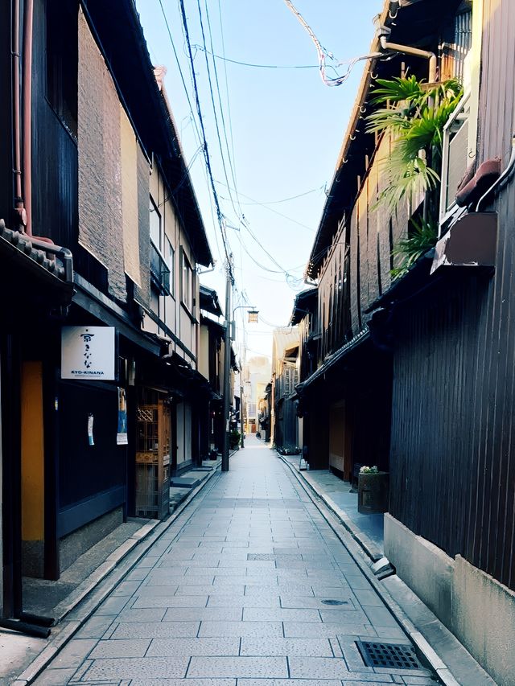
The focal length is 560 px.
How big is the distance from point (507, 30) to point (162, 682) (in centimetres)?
659

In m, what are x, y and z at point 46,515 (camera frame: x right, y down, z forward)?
(-2.74, 2.23, 7.25)

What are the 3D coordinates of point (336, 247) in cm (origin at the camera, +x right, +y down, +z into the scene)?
(270, -327, 1908)

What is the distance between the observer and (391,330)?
8656 millimetres

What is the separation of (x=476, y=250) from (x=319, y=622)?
173 inches

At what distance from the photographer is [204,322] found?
1198 inches

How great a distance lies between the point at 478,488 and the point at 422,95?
5.05 meters

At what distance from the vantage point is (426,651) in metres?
5.49

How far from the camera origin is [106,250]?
7.58 metres

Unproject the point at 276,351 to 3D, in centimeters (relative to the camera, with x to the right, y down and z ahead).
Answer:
(197, 84, 5838)

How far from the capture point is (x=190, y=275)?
22.4 metres

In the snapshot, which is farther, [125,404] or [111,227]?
[125,404]

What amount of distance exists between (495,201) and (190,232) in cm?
1749

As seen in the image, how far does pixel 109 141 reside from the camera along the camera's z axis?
784cm

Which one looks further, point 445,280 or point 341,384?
point 341,384

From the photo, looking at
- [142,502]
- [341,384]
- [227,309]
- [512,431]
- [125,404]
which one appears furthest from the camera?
[227,309]

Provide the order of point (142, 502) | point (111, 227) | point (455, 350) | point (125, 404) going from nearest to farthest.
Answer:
1. point (455, 350)
2. point (111, 227)
3. point (125, 404)
4. point (142, 502)

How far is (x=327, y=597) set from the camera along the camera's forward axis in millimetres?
7277

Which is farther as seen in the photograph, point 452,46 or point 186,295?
point 186,295

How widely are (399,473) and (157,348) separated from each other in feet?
17.9

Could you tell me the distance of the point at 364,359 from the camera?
12.7 metres

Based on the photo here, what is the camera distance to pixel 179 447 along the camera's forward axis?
21.9m

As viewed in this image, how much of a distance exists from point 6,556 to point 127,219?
5.20 metres
